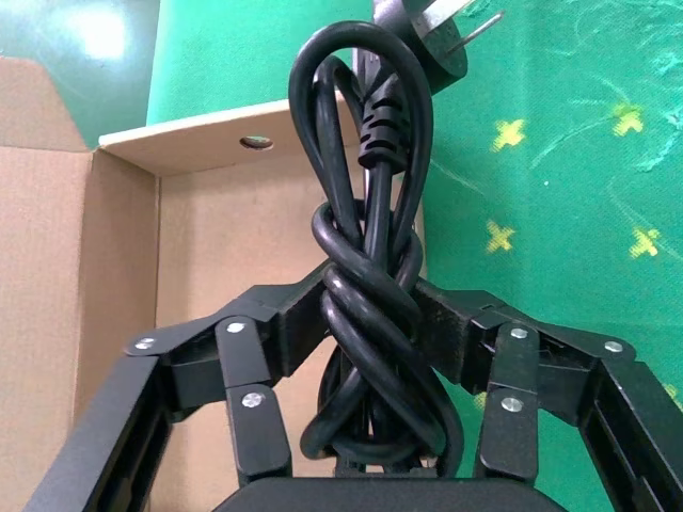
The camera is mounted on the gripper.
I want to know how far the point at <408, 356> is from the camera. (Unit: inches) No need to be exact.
5 inches
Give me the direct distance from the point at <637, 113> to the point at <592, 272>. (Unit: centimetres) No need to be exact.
8 centimetres
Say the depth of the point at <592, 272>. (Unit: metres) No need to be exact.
0.21 metres
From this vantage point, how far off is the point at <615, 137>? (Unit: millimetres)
213 millimetres
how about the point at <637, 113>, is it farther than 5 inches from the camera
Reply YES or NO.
YES
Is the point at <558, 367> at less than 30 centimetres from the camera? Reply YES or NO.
YES
